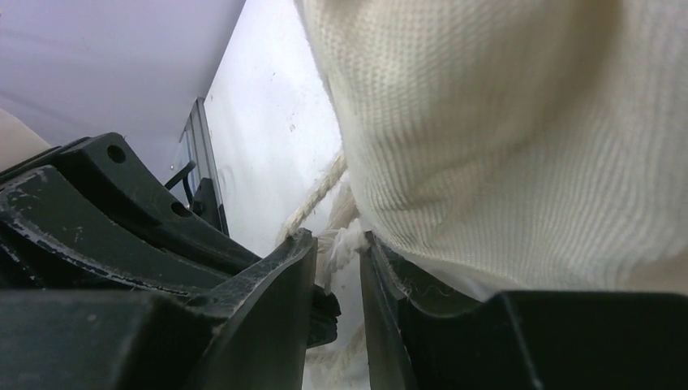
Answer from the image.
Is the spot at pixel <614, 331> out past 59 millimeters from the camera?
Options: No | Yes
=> No
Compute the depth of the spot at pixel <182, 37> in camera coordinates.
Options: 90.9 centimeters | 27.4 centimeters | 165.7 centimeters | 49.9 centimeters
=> 49.9 centimeters
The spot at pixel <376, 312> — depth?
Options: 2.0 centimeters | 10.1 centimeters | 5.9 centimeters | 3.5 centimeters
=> 10.1 centimeters
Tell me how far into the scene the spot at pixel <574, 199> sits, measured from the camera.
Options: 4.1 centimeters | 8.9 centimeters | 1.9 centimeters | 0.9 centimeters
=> 8.9 centimeters
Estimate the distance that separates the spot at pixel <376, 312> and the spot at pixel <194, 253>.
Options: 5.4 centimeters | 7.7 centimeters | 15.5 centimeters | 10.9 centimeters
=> 7.7 centimeters
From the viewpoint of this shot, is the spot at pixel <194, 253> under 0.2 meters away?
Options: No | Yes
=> Yes
